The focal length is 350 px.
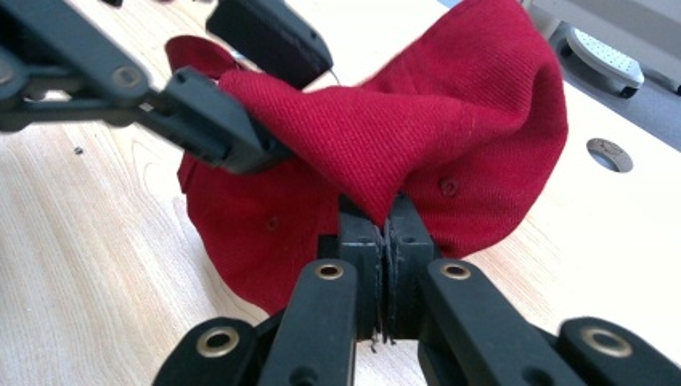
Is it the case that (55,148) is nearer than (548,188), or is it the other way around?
(55,148)

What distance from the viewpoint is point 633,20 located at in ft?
3.424

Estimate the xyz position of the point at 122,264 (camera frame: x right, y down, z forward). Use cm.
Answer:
(-14.2, 4.7, 22.7)

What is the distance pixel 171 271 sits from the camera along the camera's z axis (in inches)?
9.02

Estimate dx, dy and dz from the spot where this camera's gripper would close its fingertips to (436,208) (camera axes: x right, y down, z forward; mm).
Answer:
(24, -1, 5)

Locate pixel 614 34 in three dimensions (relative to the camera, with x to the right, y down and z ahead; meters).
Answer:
(0.864, -0.497, 1.091)

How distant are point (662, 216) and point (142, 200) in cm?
46.1

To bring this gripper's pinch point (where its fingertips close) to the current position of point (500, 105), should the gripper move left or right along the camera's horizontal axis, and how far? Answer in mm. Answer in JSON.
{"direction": "right", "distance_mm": 35}

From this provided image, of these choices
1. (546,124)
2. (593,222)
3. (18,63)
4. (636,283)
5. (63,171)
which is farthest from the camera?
(593,222)

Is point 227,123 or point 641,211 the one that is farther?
point 641,211

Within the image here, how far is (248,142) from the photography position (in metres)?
0.082

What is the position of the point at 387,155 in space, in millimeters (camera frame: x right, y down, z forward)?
(12, -9, 84)

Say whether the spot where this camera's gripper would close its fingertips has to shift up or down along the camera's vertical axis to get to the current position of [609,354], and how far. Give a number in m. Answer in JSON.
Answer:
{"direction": "down", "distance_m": 0.017}

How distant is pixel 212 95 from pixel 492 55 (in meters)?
0.072

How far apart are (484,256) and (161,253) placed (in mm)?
237

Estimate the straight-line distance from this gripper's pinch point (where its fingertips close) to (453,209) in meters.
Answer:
0.031

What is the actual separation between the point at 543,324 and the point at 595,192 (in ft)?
0.541

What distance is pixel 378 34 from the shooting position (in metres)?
0.445

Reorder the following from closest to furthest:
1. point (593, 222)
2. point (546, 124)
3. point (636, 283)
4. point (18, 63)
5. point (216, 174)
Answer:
point (18, 63), point (546, 124), point (216, 174), point (636, 283), point (593, 222)

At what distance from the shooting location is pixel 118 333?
203mm

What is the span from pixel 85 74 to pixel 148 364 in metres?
0.179

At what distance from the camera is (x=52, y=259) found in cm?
22.1

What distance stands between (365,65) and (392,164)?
346 mm

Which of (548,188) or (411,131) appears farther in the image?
(548,188)

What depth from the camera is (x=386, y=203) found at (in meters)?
0.087

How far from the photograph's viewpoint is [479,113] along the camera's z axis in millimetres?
93

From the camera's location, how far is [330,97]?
8.6 cm
